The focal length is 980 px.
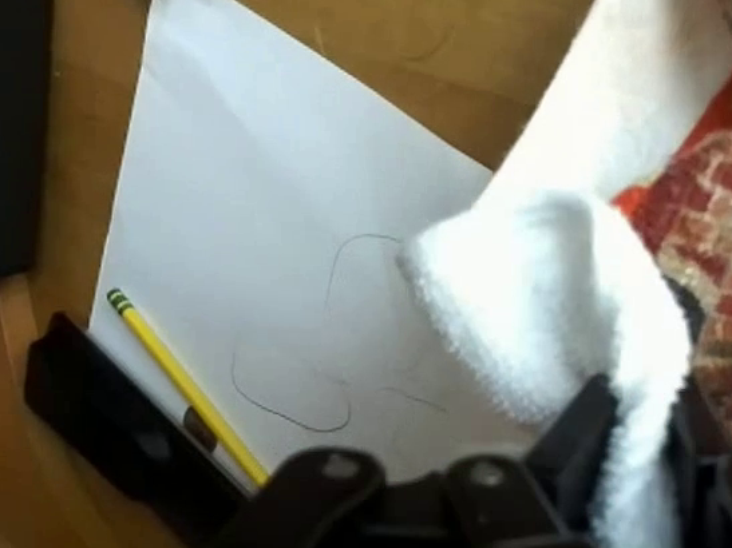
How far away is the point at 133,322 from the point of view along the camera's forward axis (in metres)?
0.48

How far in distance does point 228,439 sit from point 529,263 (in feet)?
0.98

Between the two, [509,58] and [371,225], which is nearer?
[509,58]

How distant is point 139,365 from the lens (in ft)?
1.62

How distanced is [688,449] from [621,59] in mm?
130

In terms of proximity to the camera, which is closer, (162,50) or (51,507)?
(162,50)

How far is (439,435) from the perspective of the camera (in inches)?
14.33

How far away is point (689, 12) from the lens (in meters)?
0.23

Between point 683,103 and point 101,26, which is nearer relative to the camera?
point 683,103

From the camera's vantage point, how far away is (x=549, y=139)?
246mm

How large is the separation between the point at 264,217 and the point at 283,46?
7.0 cm

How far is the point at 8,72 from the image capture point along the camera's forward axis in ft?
1.59

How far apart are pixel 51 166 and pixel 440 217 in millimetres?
260

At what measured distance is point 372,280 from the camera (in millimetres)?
375

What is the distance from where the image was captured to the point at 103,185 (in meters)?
0.49

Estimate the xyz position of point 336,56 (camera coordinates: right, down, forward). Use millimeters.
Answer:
(-10, -81, 371)

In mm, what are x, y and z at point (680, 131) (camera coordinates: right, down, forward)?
(76, -34, 232)

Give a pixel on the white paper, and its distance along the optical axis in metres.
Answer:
(261,162), 0.409 metres
